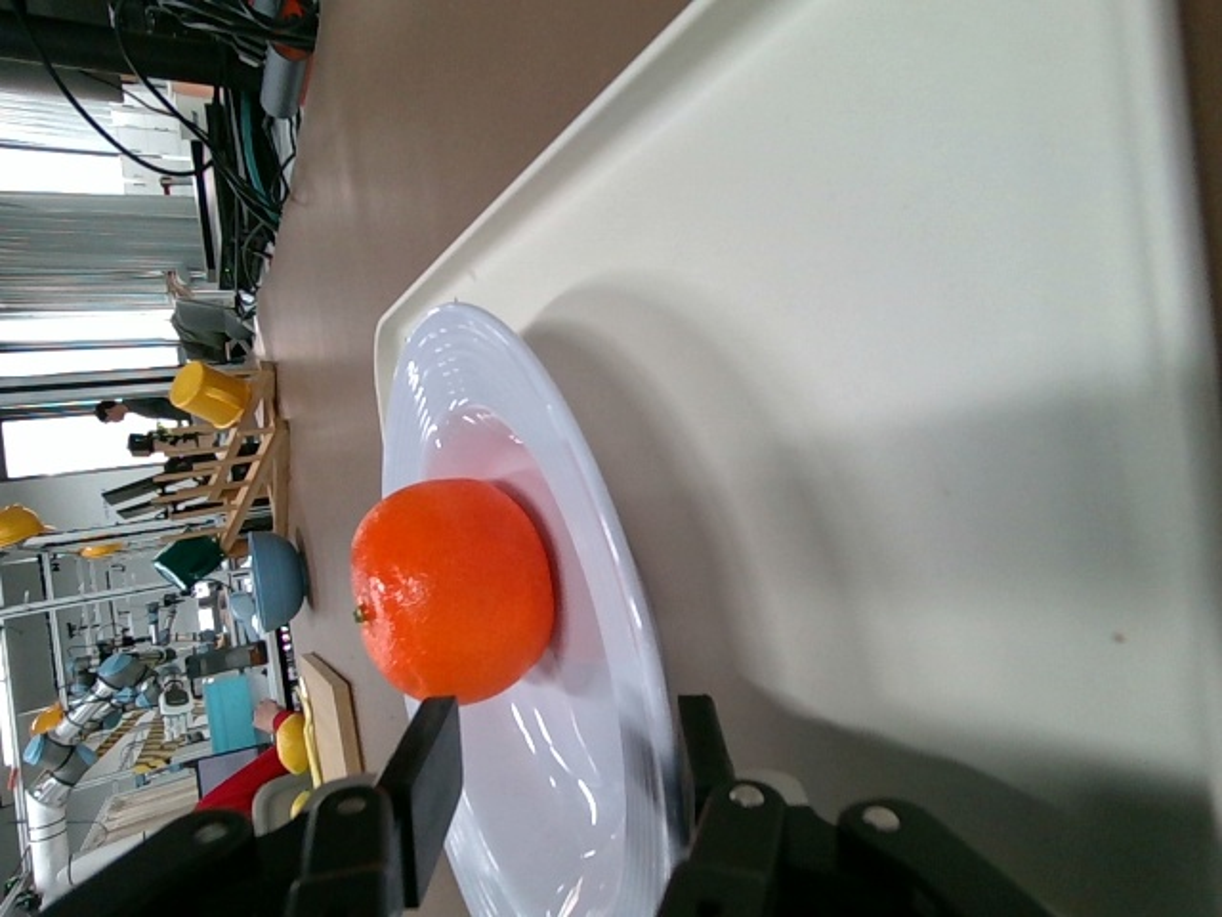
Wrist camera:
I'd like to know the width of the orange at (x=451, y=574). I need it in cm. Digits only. 6.1
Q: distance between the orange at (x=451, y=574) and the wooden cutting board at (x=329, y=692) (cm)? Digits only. 64.0
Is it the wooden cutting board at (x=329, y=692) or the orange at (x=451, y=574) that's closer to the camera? orange
